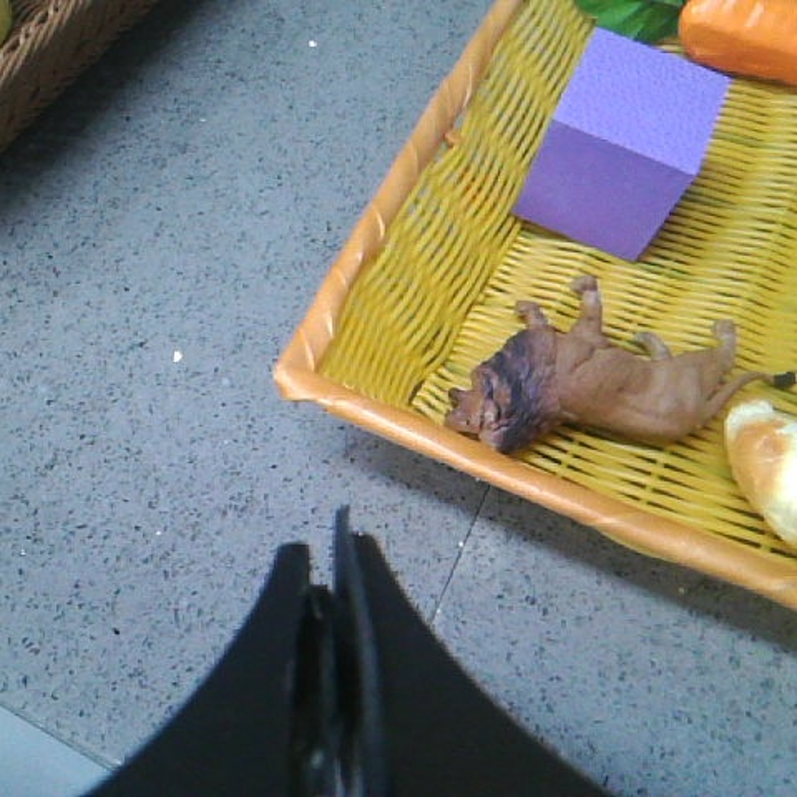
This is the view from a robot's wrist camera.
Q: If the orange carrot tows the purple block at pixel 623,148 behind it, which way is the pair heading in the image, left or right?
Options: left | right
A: right
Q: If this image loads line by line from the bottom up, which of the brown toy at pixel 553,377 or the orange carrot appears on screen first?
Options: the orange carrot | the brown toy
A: the brown toy
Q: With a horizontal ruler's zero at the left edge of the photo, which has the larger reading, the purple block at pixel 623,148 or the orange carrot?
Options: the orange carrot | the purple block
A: the orange carrot
